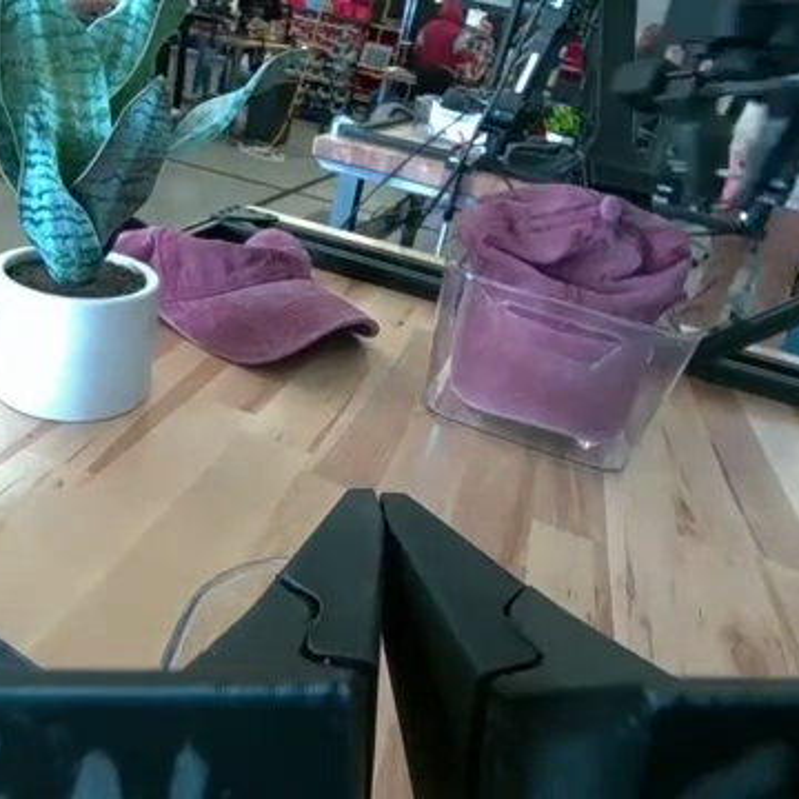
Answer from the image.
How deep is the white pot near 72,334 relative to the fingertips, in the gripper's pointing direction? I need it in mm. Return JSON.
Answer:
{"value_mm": 286}
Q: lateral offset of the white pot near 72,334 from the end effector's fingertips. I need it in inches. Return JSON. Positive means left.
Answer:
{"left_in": 6}
